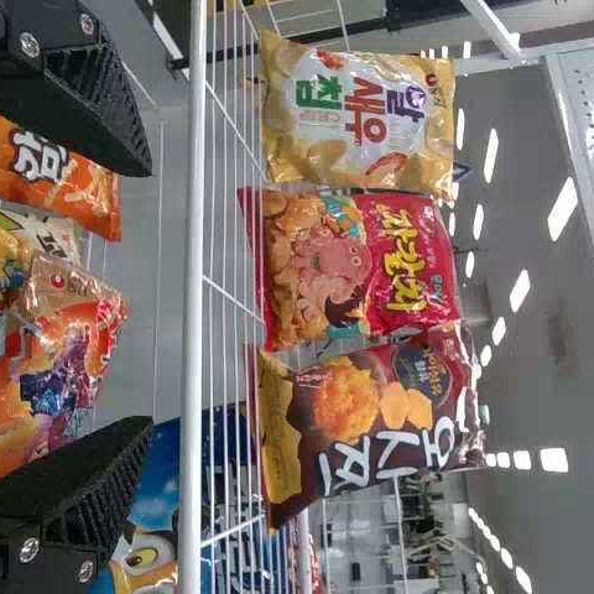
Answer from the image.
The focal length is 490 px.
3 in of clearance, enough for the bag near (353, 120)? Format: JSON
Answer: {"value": false}
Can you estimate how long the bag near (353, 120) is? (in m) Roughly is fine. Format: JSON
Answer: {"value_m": 0.22}
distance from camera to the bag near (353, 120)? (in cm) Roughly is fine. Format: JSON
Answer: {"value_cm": 54}
